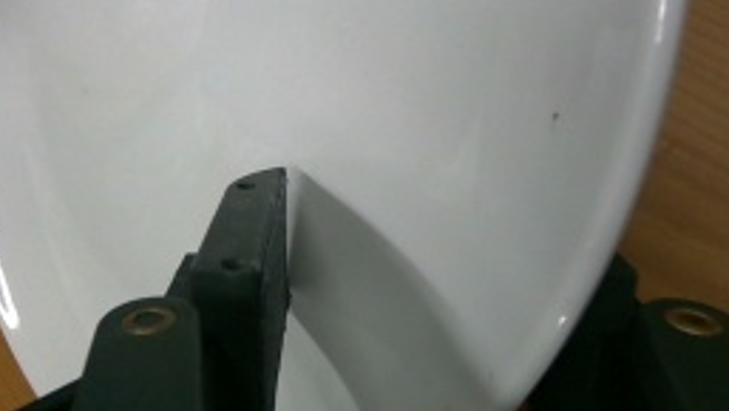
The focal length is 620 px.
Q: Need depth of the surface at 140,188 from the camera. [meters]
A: I'd estimate 0.139 meters.
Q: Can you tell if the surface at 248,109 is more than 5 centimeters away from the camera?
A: yep
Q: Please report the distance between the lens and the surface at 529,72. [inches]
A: I'd say 2.9 inches.
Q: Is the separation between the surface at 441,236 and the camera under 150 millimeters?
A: yep
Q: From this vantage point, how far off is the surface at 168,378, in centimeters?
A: About 6.0 centimeters from the camera.
